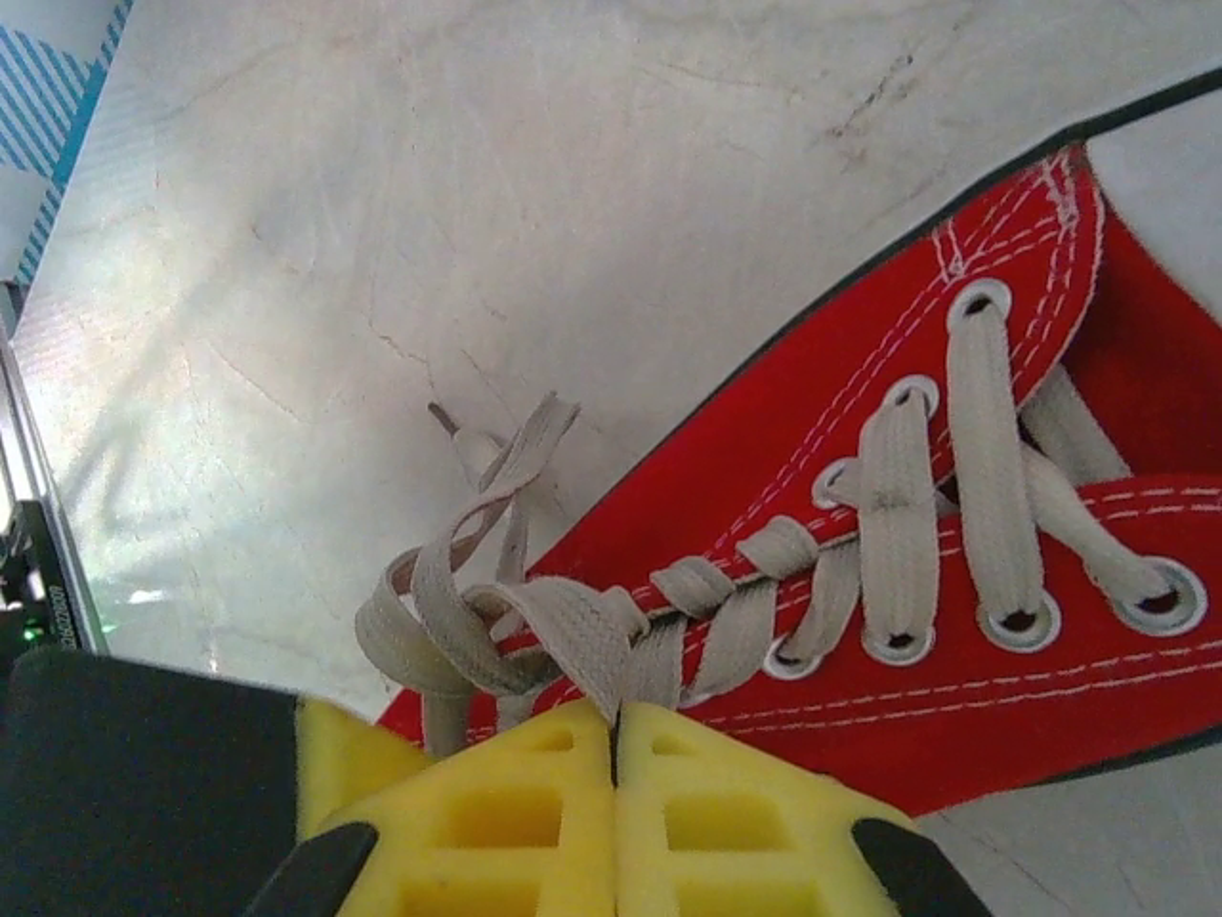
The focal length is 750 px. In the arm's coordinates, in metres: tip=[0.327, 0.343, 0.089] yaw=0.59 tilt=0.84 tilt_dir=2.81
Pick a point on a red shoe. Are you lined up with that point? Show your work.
Red shoe: at (978, 438)
Where the gripper would land if it went straight down: (714, 714)
Error right in the picture ≈ 0.040 m
Error up in the picture ≈ 0.038 m
Picture right, in the arm's axes = (cos(yaw), sin(yaw)) = (cos(0.59), sin(0.59)) = (0.831, 0.556)
Picture up, in the arm's axes = (-sin(yaw), cos(yaw)) = (-0.556, 0.831)
Move = error right · picture right + error up · picture up = 0.040 · (0.831, 0.556) + 0.038 · (-0.556, 0.831) = (0.012, 0.054) m
New position = tip + move = (0.327, 0.343) + (0.012, 0.054) = (0.339, 0.397) m
Distance to move = √(0.012² + 0.054²) = 0.055 m
Lined up (within 0.02 m)? 0.055 ≥ 0.02, so no
